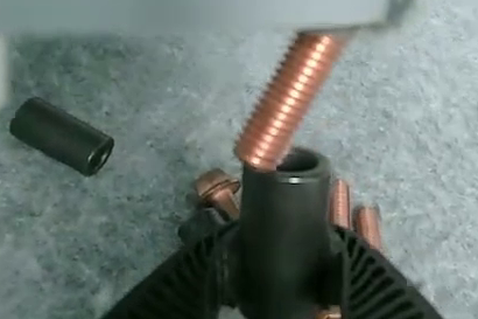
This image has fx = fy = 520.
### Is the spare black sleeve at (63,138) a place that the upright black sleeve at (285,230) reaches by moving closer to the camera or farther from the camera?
farther

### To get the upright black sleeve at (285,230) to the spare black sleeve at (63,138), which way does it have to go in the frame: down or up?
up

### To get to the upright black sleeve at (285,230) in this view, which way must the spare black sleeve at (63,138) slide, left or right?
right

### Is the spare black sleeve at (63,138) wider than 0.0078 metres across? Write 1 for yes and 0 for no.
1

